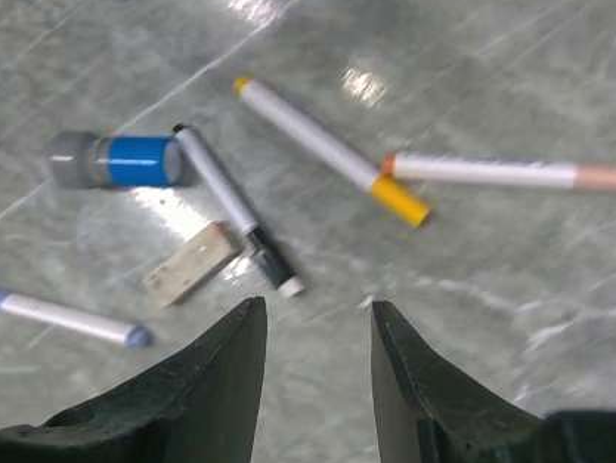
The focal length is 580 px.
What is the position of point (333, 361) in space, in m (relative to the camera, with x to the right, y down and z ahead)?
(0.014, 0.070, 0.313)

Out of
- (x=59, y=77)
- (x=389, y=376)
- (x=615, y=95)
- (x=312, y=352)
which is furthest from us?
(x=59, y=77)

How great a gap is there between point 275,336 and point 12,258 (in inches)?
6.90

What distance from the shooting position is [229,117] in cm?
32.4

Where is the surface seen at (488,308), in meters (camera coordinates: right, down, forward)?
(0.092, 0.039, 0.290)

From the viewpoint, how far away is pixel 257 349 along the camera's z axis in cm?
14.4

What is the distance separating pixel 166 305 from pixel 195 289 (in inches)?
0.73

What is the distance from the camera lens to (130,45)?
0.338m

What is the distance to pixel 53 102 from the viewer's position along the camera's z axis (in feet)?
1.159

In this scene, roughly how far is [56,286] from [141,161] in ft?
0.349

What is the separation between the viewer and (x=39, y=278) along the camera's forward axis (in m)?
0.361

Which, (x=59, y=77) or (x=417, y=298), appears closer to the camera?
(x=417, y=298)

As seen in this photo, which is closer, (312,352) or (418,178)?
(418,178)

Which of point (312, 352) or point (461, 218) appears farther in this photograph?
point (312, 352)

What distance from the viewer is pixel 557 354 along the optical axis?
0.925ft

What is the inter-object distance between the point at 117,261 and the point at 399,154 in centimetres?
17.6

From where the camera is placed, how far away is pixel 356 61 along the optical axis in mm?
304

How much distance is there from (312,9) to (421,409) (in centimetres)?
27.0

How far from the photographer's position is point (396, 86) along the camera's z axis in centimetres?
29.9

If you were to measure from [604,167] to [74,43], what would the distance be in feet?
0.983

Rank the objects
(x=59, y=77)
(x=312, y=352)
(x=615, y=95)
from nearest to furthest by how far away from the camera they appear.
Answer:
(x=615, y=95) → (x=312, y=352) → (x=59, y=77)

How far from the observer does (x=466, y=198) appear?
0.291m

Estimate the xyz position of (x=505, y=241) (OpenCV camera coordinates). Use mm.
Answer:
(99, 5, 287)
